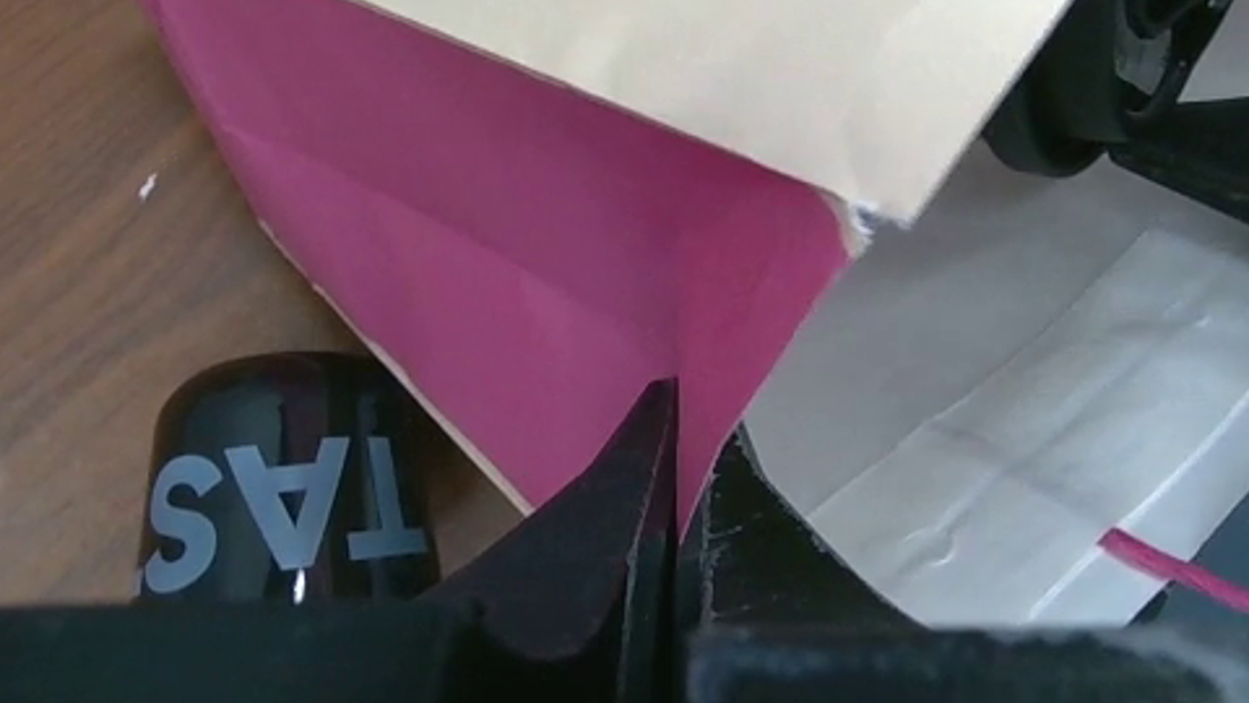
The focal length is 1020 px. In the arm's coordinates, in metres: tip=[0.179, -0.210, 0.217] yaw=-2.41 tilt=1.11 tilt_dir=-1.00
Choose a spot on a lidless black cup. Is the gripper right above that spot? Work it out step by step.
Lidless black cup: pixel (282, 493)
Where the gripper would land: (512, 449)
Offset right in the picture: about -0.064 m
Offset up in the picture: about -0.014 m
Picture right, in the arm's axes = (cos(yaw), sin(yaw)) = (cos(-2.41), sin(-2.41)) = (-0.744, -0.668)
Picture up, in the arm's axes = (-sin(yaw), cos(yaw)) = (0.668, -0.744)
Move = offset right * picture right + offset up * picture up = -0.064 * (-0.744, -0.668) + (-0.014) * (0.668, -0.744) = (0.038, 0.053) m
New position = tip + move = (0.179, -0.210) + (0.038, 0.053) = (0.217, -0.157) m
Distance to move = sqrt(0.038^2 + 0.053^2) = 0.065 m
Lined up (within 0.02 m)? 0.065 >= 0.02, so no
